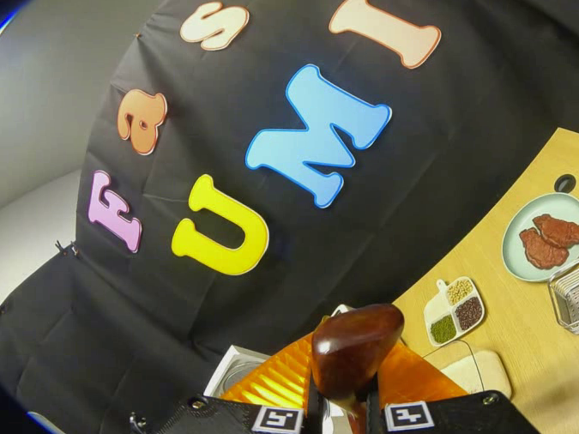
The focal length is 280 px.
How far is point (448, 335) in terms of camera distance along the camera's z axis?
1.491 ft

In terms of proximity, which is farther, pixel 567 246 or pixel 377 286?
pixel 377 286

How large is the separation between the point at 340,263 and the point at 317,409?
772 millimetres

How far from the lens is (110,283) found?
103.1cm

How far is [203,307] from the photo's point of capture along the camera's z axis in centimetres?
97.4

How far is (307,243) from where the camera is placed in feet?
2.686

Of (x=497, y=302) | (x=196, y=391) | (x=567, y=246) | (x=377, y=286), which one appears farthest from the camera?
(x=196, y=391)

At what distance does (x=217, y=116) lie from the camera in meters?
0.740

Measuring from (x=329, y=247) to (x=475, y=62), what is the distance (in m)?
0.757

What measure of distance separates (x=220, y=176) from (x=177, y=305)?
0.627 m

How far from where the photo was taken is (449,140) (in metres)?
0.626

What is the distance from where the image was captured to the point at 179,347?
3.298 ft

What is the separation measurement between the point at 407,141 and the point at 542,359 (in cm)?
65.6

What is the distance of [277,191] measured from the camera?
785 millimetres

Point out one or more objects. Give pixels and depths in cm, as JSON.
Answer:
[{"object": "divided grain dish", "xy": [454, 310], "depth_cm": 49.1}, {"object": "dark brown wooden spoon", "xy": [355, 348], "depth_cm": 7.3}]

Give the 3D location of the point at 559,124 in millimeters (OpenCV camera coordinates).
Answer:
(765, -319, 464)

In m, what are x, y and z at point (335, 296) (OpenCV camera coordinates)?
(0.145, 0.296, 0.863)

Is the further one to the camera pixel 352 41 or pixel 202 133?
pixel 202 133
